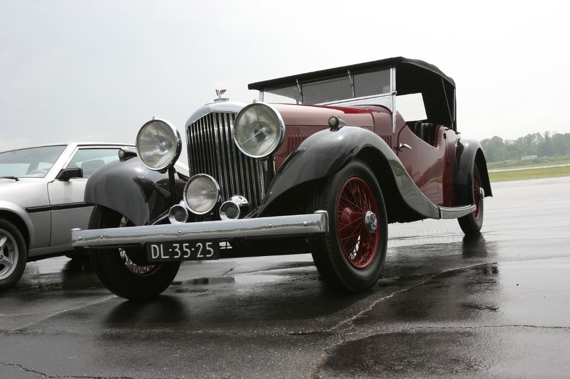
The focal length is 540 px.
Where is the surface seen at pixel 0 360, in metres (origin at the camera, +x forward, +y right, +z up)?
(2.67, -1.42, -0.85)

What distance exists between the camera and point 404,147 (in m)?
5.10

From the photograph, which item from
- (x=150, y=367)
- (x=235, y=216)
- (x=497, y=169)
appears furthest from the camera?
(x=497, y=169)

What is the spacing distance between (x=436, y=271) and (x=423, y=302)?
119 cm

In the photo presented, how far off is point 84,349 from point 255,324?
91 cm

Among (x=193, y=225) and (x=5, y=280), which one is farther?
(x=5, y=280)

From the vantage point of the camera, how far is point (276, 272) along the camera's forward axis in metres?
5.07

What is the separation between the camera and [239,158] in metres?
3.92

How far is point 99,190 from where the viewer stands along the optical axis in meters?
4.11

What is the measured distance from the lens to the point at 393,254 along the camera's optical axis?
18.8ft

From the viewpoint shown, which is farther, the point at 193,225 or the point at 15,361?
the point at 193,225

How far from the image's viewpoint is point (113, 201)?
4016 millimetres

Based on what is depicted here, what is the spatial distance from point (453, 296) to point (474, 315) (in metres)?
0.48

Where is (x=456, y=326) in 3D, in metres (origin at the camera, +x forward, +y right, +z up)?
(2.67, 0.85, -0.68)

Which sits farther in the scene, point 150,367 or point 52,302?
point 52,302

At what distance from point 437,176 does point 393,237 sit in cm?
203

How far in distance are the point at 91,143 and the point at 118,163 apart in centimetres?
232

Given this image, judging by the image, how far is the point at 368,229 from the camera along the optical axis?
364 cm

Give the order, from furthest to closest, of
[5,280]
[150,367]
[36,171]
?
1. [36,171]
2. [5,280]
3. [150,367]

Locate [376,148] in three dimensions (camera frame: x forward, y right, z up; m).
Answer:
(3.79, 0.65, 0.29)

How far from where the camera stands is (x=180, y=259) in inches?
132

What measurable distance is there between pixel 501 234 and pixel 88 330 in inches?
200

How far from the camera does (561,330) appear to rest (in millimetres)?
2508
